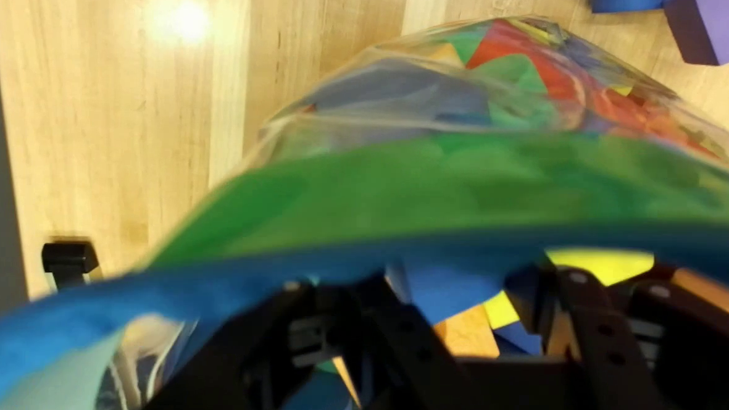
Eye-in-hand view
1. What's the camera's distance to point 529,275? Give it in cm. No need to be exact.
Around 14 centimeters.
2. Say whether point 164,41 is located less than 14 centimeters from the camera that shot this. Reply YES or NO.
NO.
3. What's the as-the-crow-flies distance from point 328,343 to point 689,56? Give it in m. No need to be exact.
Around 0.26 meters.
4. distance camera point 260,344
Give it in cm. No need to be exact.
Around 9 centimeters.
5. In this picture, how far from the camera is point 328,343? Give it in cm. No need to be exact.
Around 12 centimeters.
